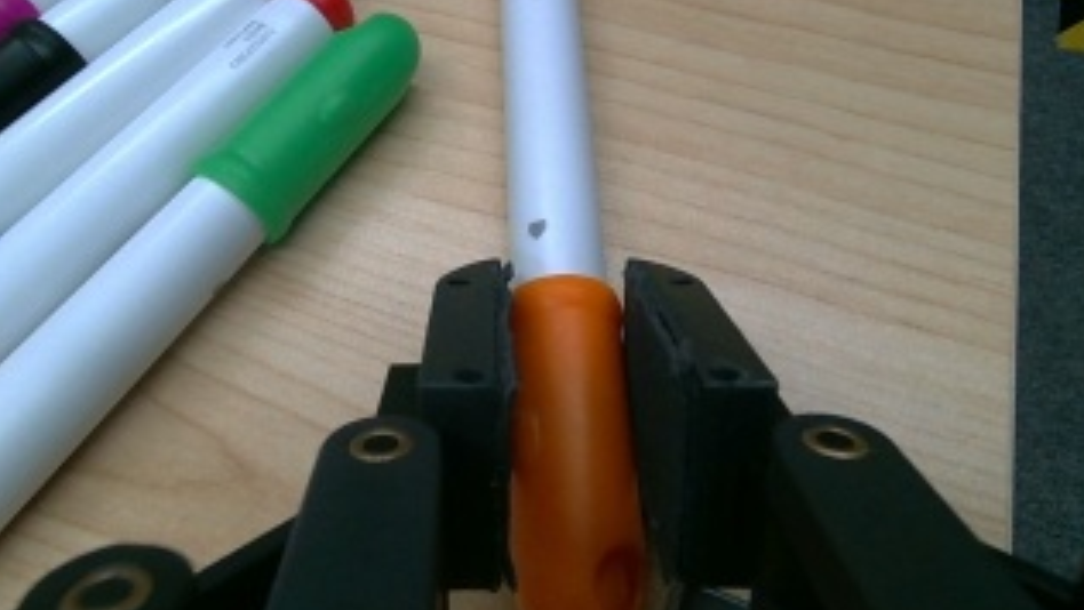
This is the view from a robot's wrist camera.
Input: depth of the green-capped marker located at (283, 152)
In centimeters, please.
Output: 12
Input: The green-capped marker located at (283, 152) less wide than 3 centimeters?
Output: Yes.
